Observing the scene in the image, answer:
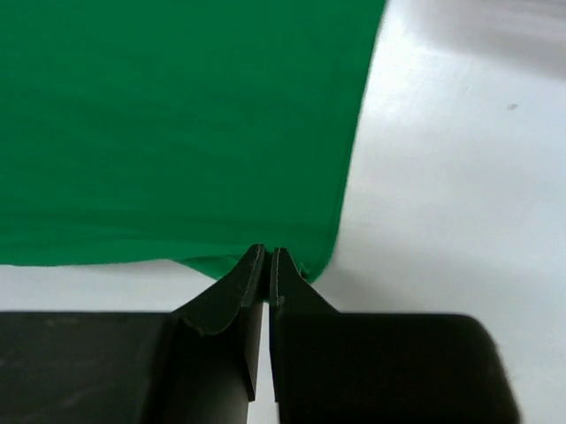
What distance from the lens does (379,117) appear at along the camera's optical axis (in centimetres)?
23.0

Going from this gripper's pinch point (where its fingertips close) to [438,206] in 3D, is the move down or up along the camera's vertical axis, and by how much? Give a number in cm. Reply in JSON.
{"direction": "up", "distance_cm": 2.4}

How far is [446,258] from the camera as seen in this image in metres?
0.233

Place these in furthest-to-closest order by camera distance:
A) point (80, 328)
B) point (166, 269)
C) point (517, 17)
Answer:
1. point (166, 269)
2. point (517, 17)
3. point (80, 328)

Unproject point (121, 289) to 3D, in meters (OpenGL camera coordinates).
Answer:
(-0.139, -0.062, -0.296)

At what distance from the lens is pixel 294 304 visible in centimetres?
8.5

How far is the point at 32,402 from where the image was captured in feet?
0.097

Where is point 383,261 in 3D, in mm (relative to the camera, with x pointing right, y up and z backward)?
(70, -31, -243)

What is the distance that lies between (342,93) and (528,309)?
19.0 centimetres

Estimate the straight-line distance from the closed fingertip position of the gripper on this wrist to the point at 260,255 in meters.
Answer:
0.019

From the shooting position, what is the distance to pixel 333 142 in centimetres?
23.7

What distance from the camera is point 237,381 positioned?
72 mm

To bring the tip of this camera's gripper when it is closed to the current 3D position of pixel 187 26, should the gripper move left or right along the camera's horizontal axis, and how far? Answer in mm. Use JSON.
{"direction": "left", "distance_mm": 61}

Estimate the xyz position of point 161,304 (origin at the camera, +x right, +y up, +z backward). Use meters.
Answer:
(-0.102, -0.073, -0.289)

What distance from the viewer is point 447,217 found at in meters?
0.230

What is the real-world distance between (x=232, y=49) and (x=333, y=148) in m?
0.099

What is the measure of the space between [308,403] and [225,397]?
4.7 centimetres

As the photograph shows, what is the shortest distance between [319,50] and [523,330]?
0.233 meters

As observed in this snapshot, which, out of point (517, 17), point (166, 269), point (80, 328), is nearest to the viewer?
point (80, 328)

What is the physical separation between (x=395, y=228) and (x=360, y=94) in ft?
0.310

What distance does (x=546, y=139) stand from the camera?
21.1 cm

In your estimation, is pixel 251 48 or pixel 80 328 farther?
pixel 251 48

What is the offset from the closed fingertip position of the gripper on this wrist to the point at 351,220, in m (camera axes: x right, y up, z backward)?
(0.054, 0.014, -0.094)

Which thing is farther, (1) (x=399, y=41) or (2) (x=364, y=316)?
(1) (x=399, y=41)

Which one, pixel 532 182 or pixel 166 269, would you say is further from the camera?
pixel 166 269

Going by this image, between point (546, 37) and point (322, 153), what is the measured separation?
148 mm

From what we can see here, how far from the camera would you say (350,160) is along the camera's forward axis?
0.783ft
